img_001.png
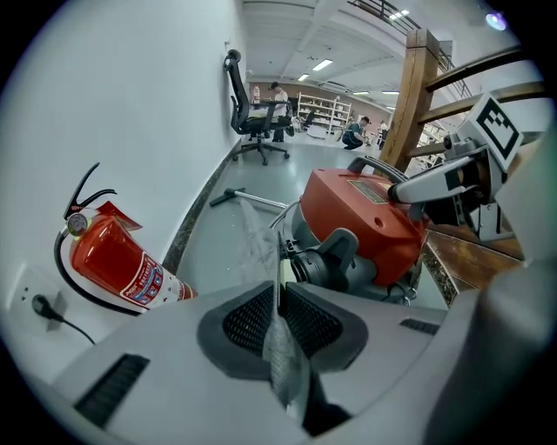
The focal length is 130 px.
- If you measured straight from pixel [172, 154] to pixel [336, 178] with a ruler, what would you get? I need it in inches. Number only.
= 24.8
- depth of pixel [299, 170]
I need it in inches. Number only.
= 50.6
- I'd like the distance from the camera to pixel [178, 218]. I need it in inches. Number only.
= 20.4
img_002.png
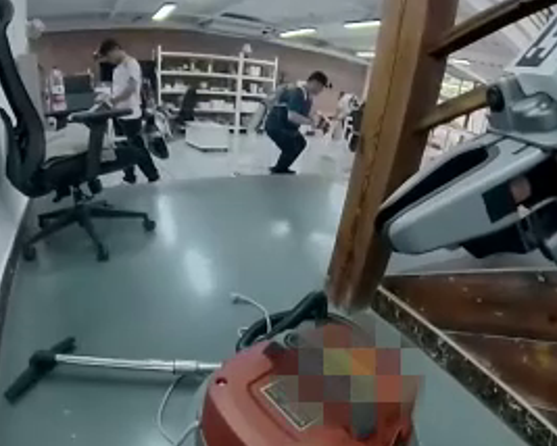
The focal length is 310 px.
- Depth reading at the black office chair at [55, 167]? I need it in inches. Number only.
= 44.2
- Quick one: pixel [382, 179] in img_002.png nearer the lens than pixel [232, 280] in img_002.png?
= Yes
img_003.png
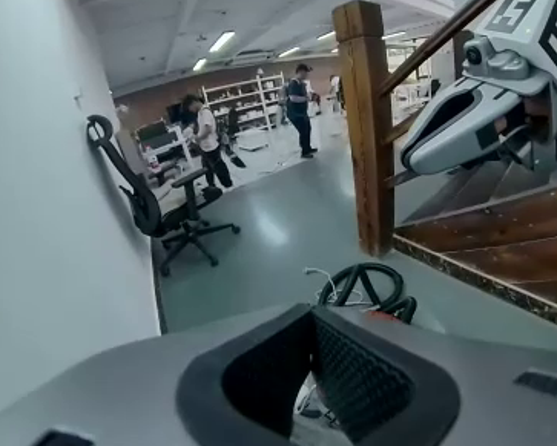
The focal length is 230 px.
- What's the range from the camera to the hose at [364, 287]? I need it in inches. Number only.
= 40.3
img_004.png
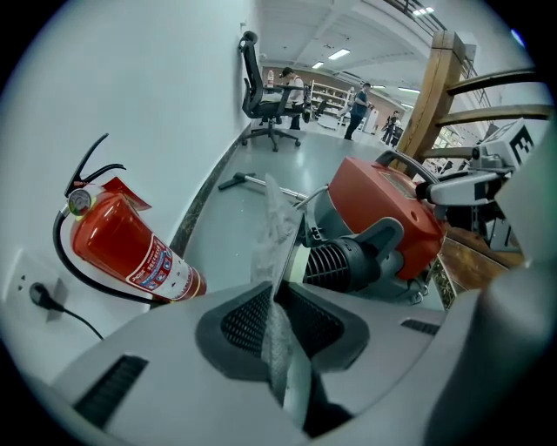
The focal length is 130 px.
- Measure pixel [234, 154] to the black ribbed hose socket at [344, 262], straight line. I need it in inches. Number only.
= 51.5
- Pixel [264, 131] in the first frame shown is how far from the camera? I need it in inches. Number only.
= 51.5
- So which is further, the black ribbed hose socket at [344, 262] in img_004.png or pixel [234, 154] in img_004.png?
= pixel [234, 154] in img_004.png
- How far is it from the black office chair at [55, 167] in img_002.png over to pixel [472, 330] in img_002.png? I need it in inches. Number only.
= 63.2
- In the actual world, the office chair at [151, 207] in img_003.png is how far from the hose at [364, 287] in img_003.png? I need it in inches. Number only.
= 49.7
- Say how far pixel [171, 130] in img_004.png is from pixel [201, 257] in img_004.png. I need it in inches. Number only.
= 19.6
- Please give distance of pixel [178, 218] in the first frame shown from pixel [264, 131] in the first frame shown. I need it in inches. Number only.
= 51.4
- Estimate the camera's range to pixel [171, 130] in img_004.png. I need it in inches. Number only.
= 13.0
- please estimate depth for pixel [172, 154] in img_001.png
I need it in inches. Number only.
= 16.9
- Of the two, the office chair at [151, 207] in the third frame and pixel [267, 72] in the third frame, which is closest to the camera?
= office chair at [151, 207] in the third frame
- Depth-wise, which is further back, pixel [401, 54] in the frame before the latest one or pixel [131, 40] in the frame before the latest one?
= pixel [401, 54] in the frame before the latest one
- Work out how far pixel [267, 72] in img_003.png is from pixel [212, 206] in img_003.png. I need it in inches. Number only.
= 150.4
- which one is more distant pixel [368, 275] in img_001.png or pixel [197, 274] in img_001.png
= pixel [197, 274] in img_001.png
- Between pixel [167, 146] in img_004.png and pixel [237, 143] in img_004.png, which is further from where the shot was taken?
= pixel [237, 143] in img_004.png
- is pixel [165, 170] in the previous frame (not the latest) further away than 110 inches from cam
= No
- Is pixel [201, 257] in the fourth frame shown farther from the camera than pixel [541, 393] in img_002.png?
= No
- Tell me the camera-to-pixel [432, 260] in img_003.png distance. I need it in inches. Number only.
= 41.9
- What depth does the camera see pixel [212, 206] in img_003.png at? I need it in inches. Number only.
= 98.4
